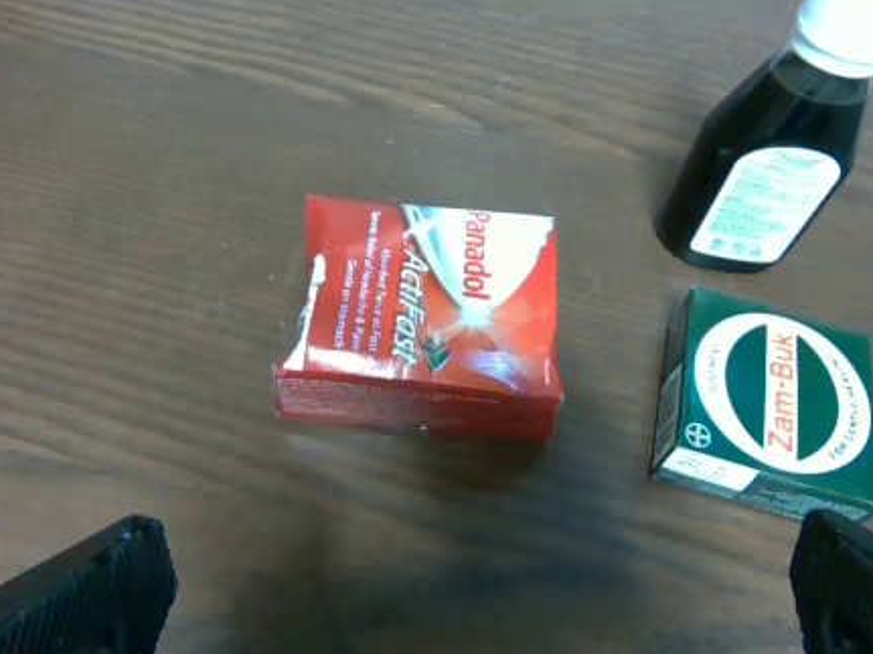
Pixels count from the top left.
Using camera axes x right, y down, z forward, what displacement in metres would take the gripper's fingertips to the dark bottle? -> 0.099, -0.087, 0.114
